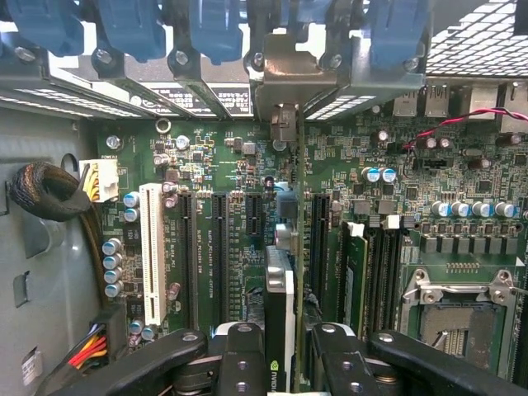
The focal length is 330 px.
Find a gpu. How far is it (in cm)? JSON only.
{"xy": [280, 309], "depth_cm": 13.3}
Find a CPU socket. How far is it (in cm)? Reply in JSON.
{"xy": [458, 306], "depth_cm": 21.2}
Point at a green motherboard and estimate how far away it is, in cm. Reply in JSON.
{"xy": [232, 165], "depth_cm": 19.9}
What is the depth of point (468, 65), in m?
0.141
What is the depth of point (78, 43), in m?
0.079
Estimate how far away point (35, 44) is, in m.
0.077
